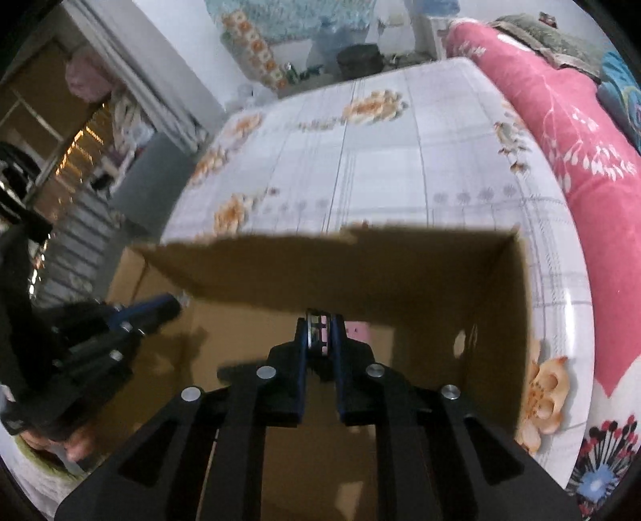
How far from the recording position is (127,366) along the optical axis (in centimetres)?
9.9

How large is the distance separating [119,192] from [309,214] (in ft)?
4.666

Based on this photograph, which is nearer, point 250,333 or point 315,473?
point 315,473

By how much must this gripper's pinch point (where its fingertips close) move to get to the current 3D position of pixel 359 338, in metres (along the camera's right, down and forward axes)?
(0.032, 0.021, 0.058)

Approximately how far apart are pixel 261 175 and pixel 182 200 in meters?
0.188

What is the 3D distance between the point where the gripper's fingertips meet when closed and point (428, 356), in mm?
92

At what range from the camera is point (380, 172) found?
0.249m

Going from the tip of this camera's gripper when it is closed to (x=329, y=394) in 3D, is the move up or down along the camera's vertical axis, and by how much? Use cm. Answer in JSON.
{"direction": "down", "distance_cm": 6.6}

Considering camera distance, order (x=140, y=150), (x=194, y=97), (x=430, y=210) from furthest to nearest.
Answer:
(x=194, y=97), (x=140, y=150), (x=430, y=210)

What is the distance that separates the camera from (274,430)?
7.00 inches

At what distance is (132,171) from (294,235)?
4.964 ft

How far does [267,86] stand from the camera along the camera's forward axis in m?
1.429

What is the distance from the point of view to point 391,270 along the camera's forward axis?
127mm

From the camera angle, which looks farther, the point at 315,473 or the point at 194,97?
the point at 194,97

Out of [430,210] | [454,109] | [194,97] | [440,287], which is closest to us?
[440,287]

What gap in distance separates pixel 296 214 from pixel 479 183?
0.197 m

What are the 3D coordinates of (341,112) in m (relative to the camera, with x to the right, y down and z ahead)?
(0.038, -0.241, 0.334)

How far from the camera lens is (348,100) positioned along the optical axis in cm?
34.6

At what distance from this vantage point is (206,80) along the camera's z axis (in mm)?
1167

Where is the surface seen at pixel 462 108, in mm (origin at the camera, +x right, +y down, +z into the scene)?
(189, -206, 232)

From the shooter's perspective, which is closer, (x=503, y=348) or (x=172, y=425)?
(x=172, y=425)

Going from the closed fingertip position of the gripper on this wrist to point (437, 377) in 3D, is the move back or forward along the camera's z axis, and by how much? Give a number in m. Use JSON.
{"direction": "forward", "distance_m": 0.022}

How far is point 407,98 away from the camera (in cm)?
29.2

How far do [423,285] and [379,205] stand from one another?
0.388 feet

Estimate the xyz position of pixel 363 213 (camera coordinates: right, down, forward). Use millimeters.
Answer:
(45, -51, 235)

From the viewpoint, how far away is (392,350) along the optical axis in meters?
0.173

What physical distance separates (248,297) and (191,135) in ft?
5.880
